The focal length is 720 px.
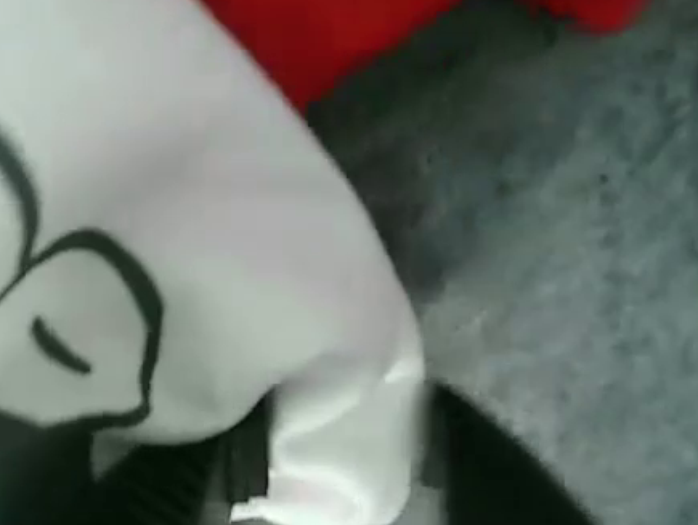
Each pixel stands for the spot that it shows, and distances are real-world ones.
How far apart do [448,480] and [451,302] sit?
0.117 feet

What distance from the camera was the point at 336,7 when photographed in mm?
98

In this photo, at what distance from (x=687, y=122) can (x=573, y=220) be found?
0.026m

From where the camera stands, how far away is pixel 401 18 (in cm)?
10.3

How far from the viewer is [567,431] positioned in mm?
161

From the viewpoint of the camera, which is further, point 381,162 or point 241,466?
point 241,466

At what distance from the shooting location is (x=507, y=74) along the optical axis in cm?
13.1

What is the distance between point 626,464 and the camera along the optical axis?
16.6 cm

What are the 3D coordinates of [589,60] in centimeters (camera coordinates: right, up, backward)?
(4.2, 3.5, -13.1)

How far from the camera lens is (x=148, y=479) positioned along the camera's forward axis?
0.455 ft

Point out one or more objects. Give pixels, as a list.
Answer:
- white shirt (36, 169)

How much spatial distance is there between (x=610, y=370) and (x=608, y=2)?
0.244 feet

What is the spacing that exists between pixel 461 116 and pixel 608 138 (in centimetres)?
2.8

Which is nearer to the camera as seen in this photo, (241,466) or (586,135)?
(586,135)

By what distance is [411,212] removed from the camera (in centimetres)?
13.9

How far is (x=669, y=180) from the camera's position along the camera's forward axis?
5.56 inches

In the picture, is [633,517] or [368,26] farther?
[633,517]

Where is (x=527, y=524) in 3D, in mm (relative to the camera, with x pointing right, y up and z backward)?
(32, -47, -131)
